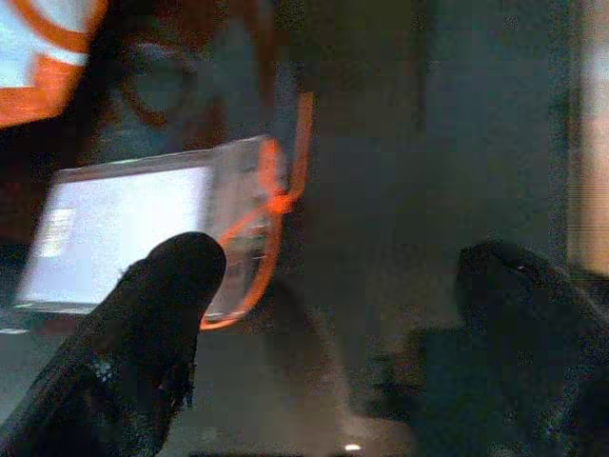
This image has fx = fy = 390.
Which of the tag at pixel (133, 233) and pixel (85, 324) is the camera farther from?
The tag at pixel (133, 233).
